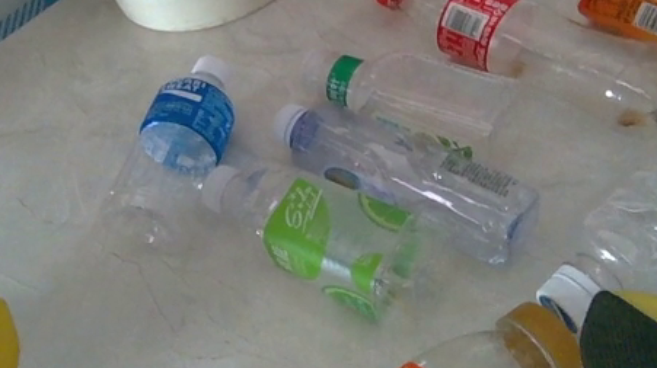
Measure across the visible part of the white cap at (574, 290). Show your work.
True size ≈ 2.5 cm
Edges: (556, 312), (588, 276)
Size in the image = √((588 - 556)² + (312 - 276)²) = 48 px
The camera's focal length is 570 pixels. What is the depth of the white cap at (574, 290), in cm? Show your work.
Depth = focal length · true size / size in the image = 570 · 2.5 / 48 = 29.7 cm
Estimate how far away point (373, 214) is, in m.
0.325
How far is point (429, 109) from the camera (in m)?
0.377
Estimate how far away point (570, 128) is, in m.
0.403
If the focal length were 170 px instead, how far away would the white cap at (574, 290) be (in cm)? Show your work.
Depth = focal length · true size / size in the image = 170 · 2.5 / 48 = 8.9 cm
